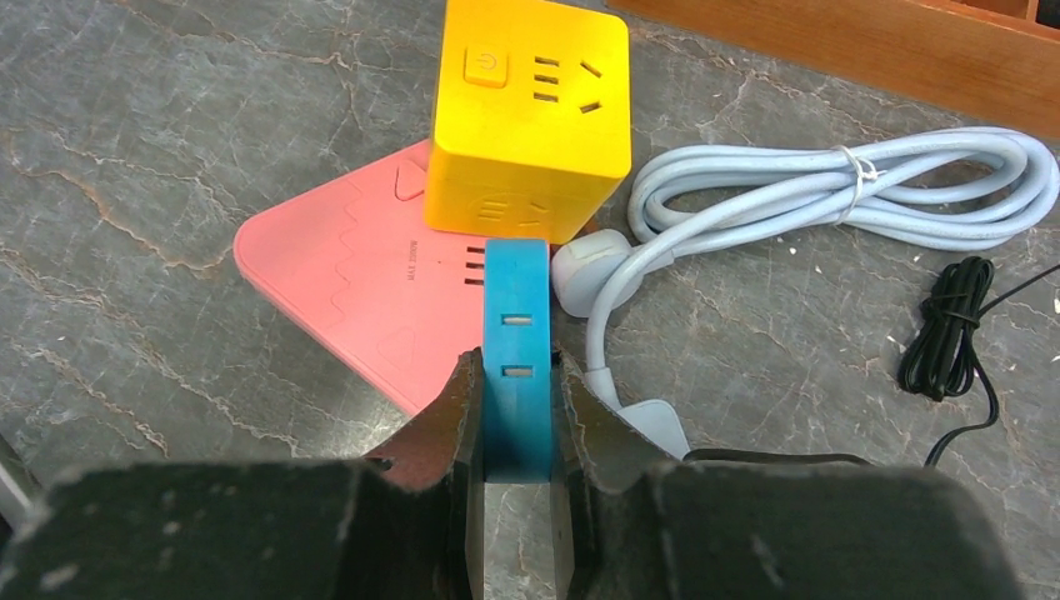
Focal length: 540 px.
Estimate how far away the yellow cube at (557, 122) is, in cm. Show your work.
Physical span ≈ 5.8 cm
Edge pixels: (436, 109), (629, 131)
Span in the image = √((629 − 436)² + (131 − 109)²) = 194 px
Depth = focal length × physical span / span in the image = 540 × 5.8 / 194 = 16.1 cm
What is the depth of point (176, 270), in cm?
24.2
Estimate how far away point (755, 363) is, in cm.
22.9
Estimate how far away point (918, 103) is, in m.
0.261
